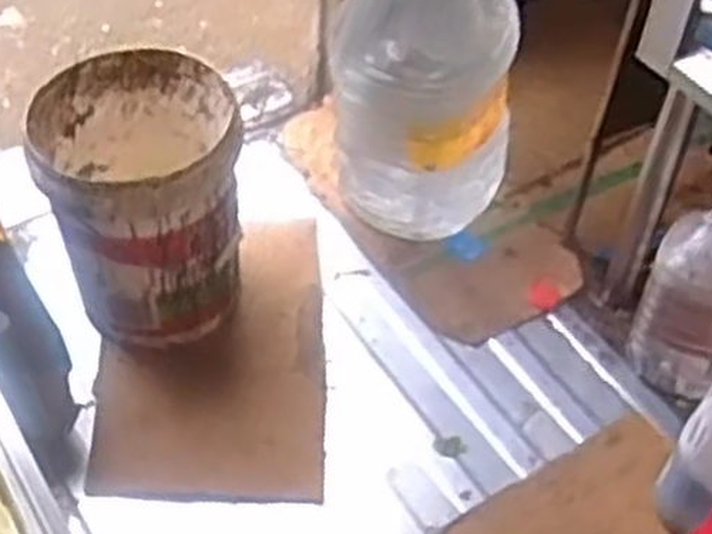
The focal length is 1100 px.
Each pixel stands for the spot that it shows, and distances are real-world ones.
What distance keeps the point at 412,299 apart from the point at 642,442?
439 mm

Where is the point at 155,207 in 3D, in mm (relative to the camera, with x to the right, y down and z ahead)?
(-275, -83, 1513)

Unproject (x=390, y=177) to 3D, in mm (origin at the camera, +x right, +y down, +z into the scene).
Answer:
(53, -142, 1838)

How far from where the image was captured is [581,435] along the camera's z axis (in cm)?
165.1

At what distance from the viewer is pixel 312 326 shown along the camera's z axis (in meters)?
1.740

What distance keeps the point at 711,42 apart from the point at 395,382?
640 mm

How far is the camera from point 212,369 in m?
1.682

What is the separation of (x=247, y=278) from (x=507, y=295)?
43.0 centimetres

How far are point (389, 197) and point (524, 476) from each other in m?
0.528

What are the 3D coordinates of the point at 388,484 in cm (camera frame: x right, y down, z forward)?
(4.6, 30.9, 156.1)

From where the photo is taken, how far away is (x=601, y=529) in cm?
155.2

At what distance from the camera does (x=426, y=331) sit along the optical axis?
70.32 inches

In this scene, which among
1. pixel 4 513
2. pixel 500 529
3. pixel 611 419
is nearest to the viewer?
pixel 4 513

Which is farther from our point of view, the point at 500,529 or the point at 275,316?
the point at 275,316

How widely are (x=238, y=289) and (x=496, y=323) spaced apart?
0.428 m

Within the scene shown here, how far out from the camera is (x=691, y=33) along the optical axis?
1442 millimetres

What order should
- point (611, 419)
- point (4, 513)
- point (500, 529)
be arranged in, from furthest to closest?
point (611, 419), point (500, 529), point (4, 513)

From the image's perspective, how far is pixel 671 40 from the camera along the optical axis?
1460mm

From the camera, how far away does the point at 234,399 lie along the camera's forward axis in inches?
64.58

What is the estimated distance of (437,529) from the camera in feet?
5.044

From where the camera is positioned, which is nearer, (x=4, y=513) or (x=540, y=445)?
(x=4, y=513)

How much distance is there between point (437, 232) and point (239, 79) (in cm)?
70.6
